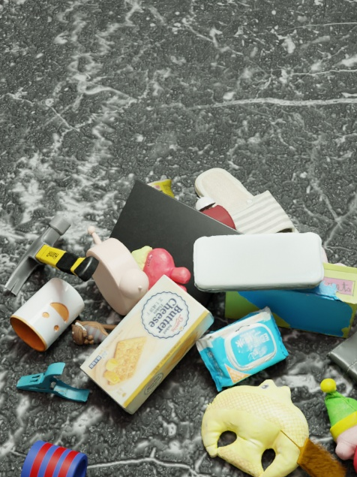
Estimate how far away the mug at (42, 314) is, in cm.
119.1
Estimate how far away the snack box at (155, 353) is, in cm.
112.0
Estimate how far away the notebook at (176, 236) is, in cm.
124.7
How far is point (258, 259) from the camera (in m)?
1.083
